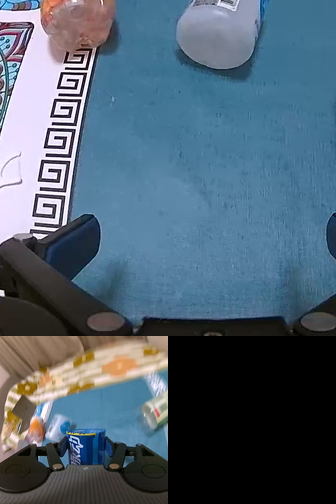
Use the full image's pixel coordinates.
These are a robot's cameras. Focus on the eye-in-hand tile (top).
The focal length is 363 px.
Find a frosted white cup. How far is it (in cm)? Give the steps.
Pixel: (223, 17)
Edge pixels: (189, 1), (260, 28)
Size in the image = √((260 − 189)² + (28 − 1)²) = 76 px
Real size ≈ 5.6 cm
Distance from the camera = focal length × real size / size in the image = 363 × 5.6 / 76 = 26.7 cm
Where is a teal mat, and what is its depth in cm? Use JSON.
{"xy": [221, 148], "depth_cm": 26.2}
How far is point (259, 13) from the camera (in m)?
0.266
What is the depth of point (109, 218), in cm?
22.6
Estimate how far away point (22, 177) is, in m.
0.227
